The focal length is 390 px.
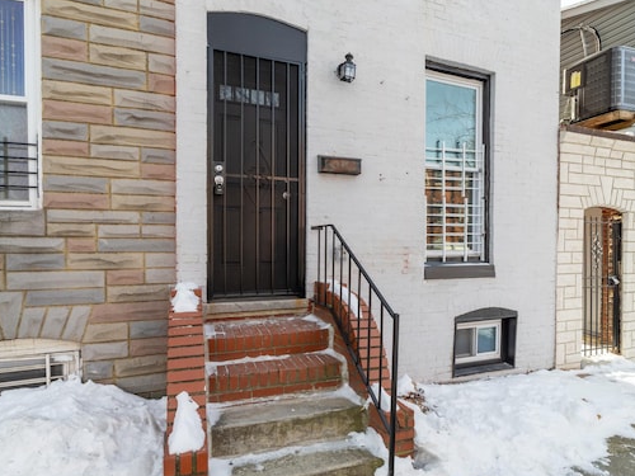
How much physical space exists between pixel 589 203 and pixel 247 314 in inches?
178

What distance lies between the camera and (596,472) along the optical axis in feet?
8.83

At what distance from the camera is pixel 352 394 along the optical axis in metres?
2.81

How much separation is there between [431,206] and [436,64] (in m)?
1.56

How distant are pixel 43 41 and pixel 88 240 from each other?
150cm

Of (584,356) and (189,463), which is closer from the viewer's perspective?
(189,463)

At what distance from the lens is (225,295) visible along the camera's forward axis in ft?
11.4

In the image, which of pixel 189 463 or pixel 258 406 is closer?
pixel 189 463

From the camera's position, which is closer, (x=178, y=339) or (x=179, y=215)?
(x=178, y=339)

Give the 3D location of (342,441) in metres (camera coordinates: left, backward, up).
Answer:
(-0.16, -2.55, -1.36)

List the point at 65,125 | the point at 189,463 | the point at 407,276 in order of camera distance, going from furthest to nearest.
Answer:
the point at 407,276 > the point at 65,125 > the point at 189,463

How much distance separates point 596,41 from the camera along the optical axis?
21.8ft

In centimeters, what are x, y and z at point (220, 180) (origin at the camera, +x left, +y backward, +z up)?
(84, -337, 49)

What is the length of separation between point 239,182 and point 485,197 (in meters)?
2.89

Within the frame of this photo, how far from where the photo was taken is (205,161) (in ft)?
10.9

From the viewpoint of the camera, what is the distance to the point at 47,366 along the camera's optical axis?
2.92 metres

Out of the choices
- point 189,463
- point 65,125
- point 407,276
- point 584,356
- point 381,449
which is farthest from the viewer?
point 584,356

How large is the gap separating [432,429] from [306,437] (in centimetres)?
112

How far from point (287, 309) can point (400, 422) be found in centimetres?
141

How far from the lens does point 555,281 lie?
4749mm

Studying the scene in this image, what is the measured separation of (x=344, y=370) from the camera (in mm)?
2914

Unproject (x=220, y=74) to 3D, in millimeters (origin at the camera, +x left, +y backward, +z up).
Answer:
(858, -3468, 1441)

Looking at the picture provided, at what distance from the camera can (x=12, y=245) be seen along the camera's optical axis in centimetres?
283
